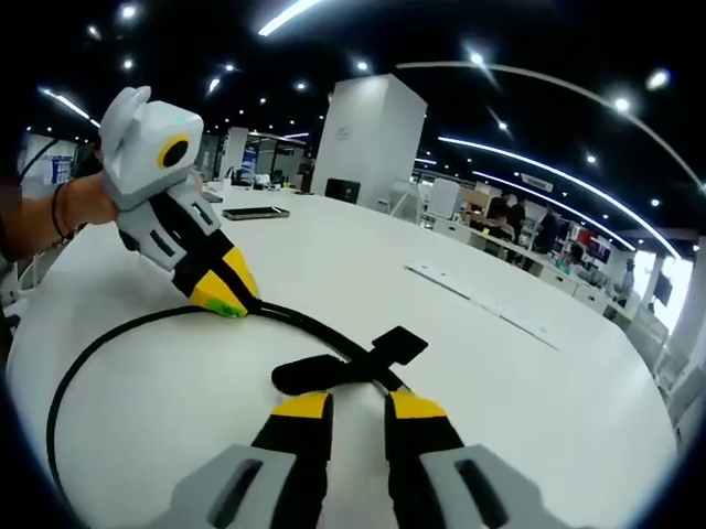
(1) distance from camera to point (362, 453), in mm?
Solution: About 95mm.
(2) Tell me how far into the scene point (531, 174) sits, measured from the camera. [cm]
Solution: About 385.3cm.
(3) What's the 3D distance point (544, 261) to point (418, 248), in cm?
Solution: About 195.6cm.
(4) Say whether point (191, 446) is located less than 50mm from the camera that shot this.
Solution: Nope.
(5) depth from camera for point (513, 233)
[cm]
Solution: About 252.4cm.
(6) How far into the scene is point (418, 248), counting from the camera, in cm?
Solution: About 54.4cm.
